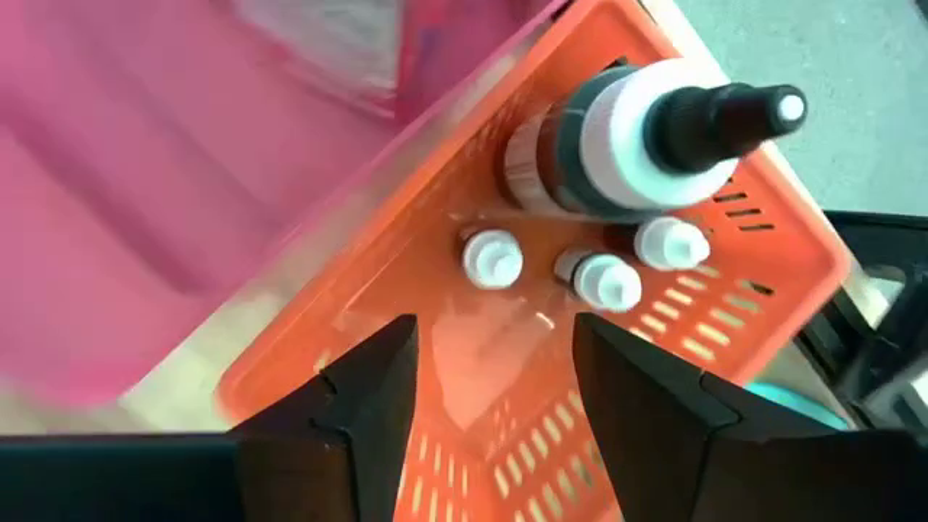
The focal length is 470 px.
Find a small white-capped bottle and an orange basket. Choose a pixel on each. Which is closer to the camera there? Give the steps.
Small white-capped bottle: pixel (601, 277), depth: about 14.8 cm
Orange basket: pixel (503, 464), depth: about 18.6 cm
Depths: 14.8 < 18.6
Answer: small white-capped bottle
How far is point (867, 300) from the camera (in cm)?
19.3
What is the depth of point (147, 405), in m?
0.18
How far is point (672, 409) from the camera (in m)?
0.07
